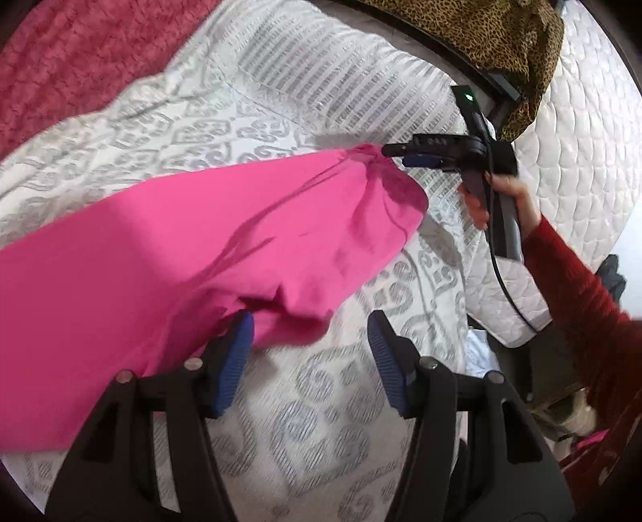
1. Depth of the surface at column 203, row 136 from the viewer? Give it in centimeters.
29.1 centimeters.
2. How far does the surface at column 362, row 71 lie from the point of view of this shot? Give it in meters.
0.311 meters.
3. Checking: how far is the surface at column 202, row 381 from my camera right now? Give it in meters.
0.067 meters.
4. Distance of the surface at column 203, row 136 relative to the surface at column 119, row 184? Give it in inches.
5.8 inches.
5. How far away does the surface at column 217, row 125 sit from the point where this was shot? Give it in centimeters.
31.8 centimeters.
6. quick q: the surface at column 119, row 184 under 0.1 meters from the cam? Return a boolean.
False
